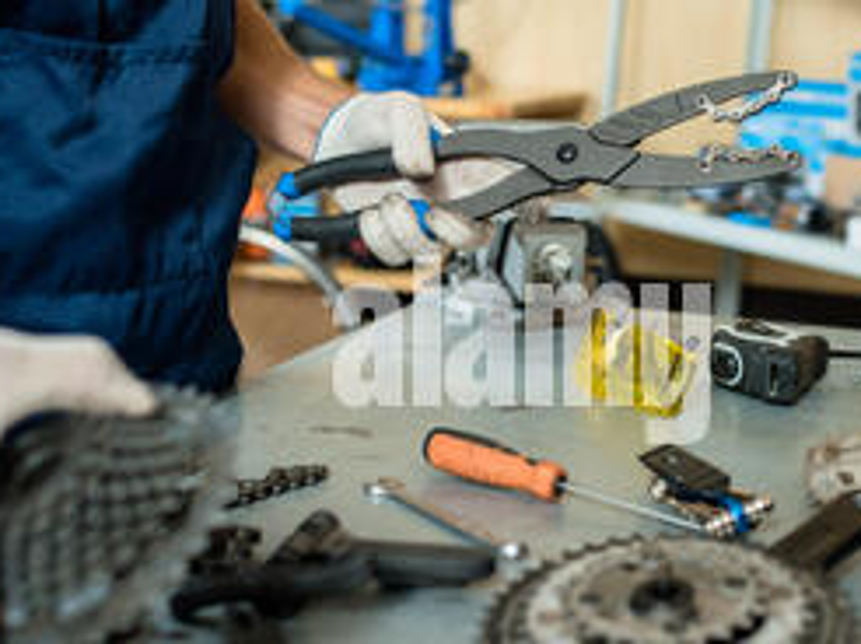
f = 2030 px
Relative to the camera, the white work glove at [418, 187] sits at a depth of 117 cm.
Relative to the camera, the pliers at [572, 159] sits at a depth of 109 cm.
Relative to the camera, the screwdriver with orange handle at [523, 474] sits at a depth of 96 cm.
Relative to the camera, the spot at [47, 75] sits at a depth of 101 cm.
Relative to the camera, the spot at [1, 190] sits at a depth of 100 cm.
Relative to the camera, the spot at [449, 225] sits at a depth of 113 cm.
